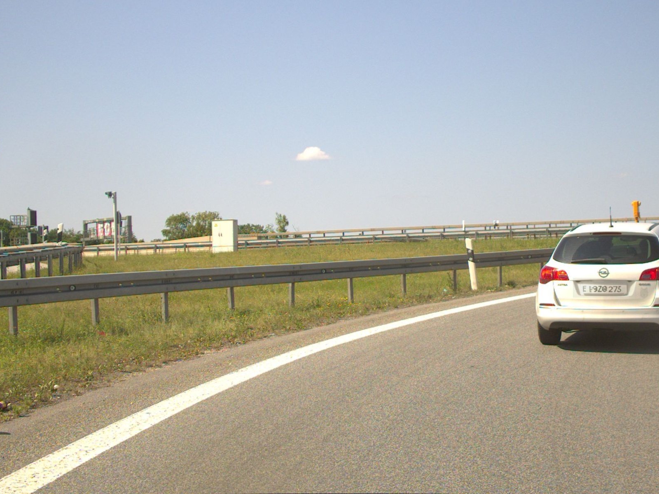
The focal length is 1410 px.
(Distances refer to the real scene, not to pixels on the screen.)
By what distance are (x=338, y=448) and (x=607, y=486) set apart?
6.69 feet

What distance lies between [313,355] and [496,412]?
481 cm

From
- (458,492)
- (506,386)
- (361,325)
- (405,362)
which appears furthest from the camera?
(361,325)

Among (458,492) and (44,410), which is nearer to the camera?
(458,492)

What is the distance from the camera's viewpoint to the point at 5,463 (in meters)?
8.88

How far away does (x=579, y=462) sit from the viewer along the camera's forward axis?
9416 mm

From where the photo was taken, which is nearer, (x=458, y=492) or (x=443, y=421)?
(x=458, y=492)

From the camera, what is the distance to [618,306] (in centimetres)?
1550

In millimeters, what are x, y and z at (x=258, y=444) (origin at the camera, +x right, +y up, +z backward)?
(-497, -1363, -9810)

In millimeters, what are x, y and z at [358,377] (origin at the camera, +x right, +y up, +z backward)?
(293, -1282, -13967)

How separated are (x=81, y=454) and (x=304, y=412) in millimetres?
2546

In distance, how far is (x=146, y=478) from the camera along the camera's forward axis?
8.44 metres

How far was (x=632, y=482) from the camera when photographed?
28.1 feet

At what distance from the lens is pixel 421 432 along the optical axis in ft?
34.1

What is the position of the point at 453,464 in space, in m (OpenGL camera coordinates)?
(0.80, -1.40, -9.12)

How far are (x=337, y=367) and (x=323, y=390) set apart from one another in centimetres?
199

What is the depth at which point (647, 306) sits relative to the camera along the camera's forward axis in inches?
609

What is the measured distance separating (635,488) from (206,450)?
2905 millimetres

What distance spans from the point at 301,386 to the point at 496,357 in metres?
3.64

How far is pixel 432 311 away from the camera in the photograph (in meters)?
23.0

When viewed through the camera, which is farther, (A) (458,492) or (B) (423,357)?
(B) (423,357)

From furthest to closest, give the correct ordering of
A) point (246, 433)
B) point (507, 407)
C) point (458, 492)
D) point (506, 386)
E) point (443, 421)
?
1. point (506, 386)
2. point (507, 407)
3. point (443, 421)
4. point (246, 433)
5. point (458, 492)

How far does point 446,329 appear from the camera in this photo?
64.9 ft
